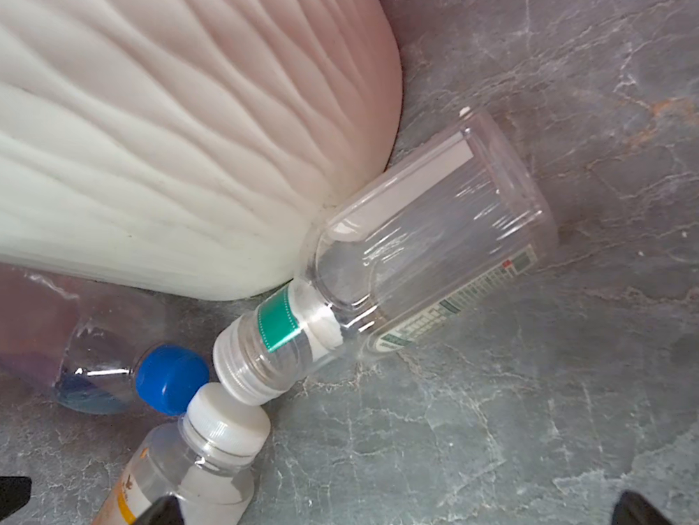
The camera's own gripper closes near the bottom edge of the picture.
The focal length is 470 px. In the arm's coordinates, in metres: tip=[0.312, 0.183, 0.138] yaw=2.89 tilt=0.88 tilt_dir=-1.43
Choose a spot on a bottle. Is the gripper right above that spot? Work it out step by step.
Bottle: at (447, 226)
Going straight down, the gripper lands at: (509, 469)
Error right in the picture ≈ -0.005 m
Error up in the picture ≈ 0.085 m
Picture right, in the arm's axes = (cos(yaw), sin(yaw)) = (cos(2.89), sin(2.89)) = (-0.969, 0.249)
Picture up, in the arm's axes = (-sin(yaw), cos(yaw)) = (-0.249, -0.969)
Move = error right × picture right + error up × picture up = -0.005 × (-0.969, 0.249) + 0.085 × (-0.249, -0.969) = (-0.016, -0.084) m
Goal = tip + move = (0.312, 0.183) + (-0.016, -0.084) = (0.296, 0.099) m
Length of the move = √((-0.016)² + (-0.084)²) = 0.086 m
Lined up (within 0.02 m)? 0.086 ≥ 0.02, so no
